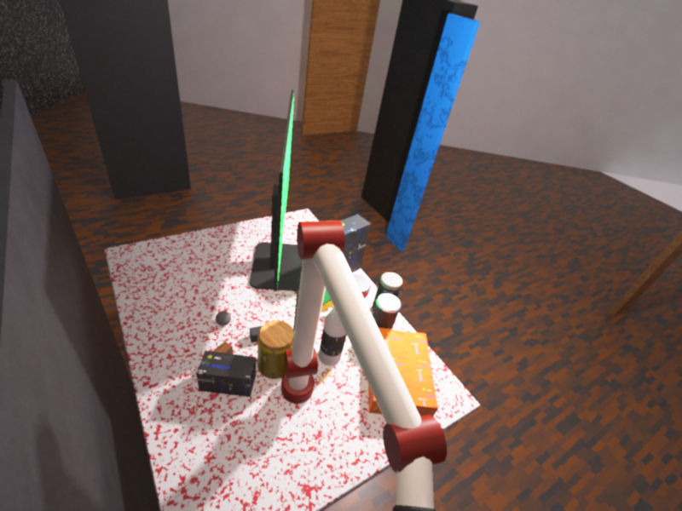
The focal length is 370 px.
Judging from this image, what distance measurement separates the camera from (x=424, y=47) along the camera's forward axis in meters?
2.13

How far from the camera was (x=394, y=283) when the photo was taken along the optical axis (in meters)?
1.02

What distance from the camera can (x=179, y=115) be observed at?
2.41 m

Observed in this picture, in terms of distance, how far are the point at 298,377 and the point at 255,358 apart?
0.372ft

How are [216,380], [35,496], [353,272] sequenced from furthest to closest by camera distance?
1. [353,272]
2. [216,380]
3. [35,496]

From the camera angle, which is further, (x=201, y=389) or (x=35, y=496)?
(x=201, y=389)

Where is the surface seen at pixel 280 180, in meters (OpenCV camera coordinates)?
(-0.115, -0.145, 0.708)

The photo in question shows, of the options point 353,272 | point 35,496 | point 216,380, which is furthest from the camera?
point 353,272

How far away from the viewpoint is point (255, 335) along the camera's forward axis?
937 millimetres

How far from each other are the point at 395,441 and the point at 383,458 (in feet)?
1.22

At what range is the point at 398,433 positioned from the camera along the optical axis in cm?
46.2

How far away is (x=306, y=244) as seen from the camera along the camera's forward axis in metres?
0.54

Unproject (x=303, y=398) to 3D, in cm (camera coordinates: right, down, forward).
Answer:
(-8.5, 32.1, 83.0)

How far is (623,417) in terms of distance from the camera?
5.891ft

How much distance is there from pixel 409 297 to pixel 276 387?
1466mm

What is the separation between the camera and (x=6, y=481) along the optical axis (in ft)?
0.91

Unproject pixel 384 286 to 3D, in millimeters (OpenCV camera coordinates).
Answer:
(121, 85, 1016)

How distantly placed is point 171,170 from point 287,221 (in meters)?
1.64

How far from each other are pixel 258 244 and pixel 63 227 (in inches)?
20.86

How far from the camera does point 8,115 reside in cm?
67.7

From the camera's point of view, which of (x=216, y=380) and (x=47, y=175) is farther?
(x=47, y=175)

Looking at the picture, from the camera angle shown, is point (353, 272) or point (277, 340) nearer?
point (277, 340)

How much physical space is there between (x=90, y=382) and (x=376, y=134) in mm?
2400
